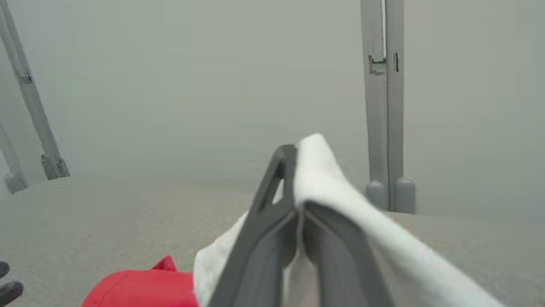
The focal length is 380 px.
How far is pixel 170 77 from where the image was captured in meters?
0.85

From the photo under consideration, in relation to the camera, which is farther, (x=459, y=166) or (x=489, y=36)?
(x=459, y=166)

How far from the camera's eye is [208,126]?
2.837 feet

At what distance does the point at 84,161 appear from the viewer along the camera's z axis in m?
1.10

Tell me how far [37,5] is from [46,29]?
0.06 m

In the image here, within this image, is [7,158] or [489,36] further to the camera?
[7,158]

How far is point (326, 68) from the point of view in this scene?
0.70 m

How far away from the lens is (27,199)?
2.039 feet

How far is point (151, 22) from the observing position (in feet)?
2.66

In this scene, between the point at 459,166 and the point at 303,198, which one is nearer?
the point at 303,198

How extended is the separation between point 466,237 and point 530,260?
6.1 centimetres

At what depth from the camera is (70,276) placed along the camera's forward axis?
41.2 centimetres

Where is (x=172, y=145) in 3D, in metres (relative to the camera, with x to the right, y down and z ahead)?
(-0.246, -0.022, 0.936)

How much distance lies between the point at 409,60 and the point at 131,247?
0.52 m

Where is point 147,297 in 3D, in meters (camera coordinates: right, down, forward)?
(-0.098, 0.113, 0.307)

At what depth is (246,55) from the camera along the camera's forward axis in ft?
2.47

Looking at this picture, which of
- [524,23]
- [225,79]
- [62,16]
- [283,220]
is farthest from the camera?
[62,16]

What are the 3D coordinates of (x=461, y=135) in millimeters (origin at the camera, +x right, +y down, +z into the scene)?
(339, -31, 658)

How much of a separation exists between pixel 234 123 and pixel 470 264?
1.898 ft

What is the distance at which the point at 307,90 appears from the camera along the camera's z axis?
72.9 cm

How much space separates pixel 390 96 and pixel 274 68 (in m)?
0.23

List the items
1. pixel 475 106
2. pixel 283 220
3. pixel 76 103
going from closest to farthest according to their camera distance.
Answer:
pixel 283 220 < pixel 475 106 < pixel 76 103

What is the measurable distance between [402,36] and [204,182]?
0.57 m
